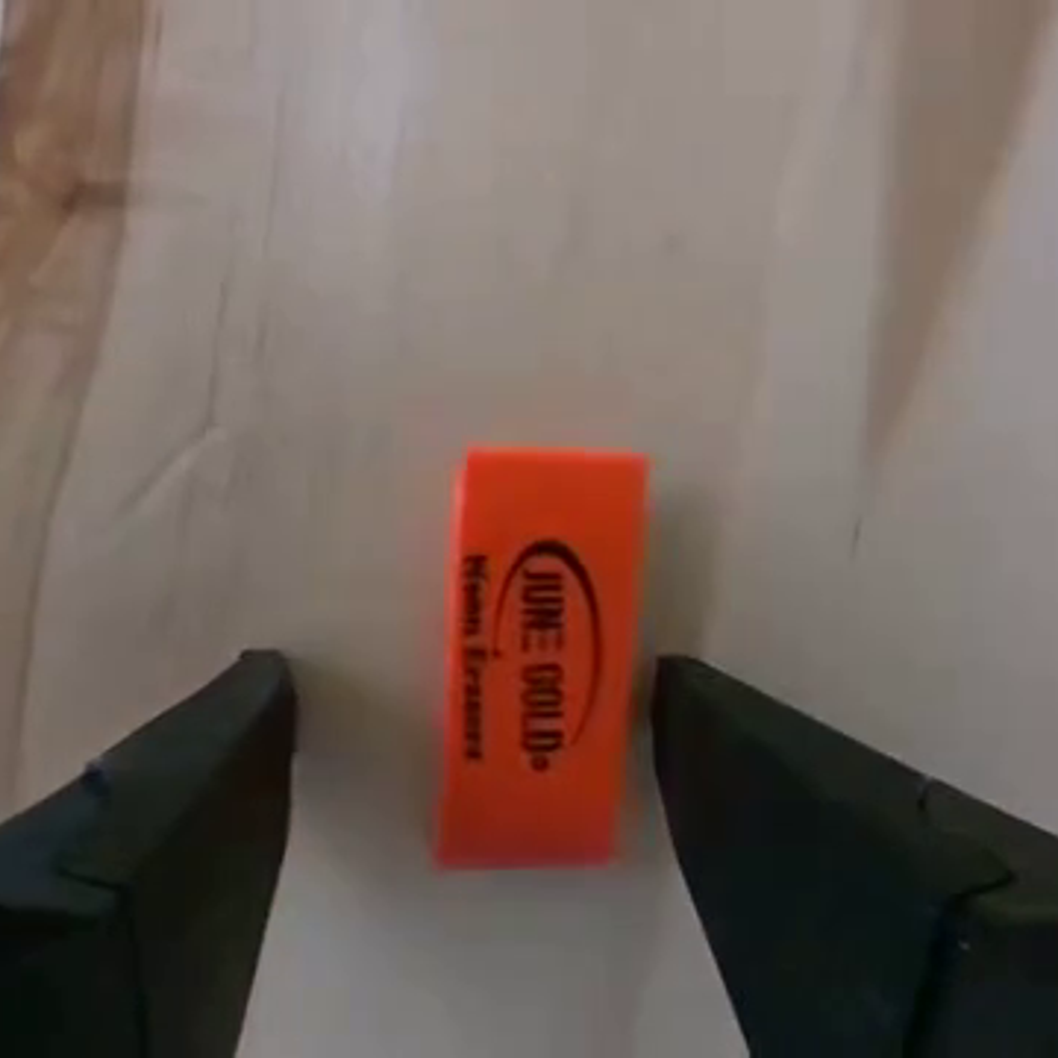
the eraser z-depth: 10.4 cm
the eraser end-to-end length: 4.7 cm
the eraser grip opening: 2.1 cm
